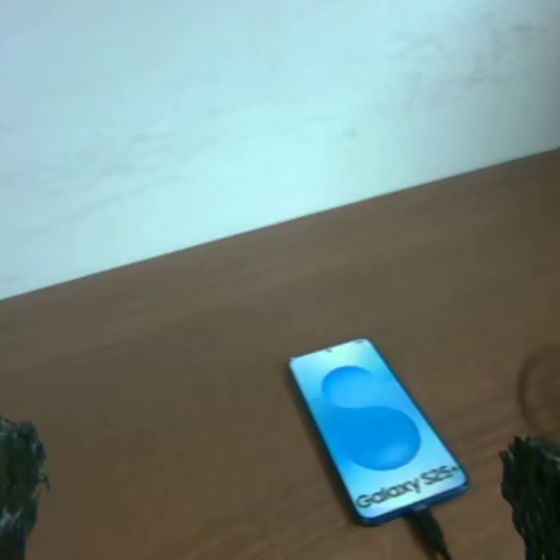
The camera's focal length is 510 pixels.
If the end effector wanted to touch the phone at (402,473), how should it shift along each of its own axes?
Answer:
Right: 7.6 centimeters / down: 18.1 centimeters / forward: 16.5 centimeters.
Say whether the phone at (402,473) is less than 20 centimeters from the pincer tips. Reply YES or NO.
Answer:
NO.
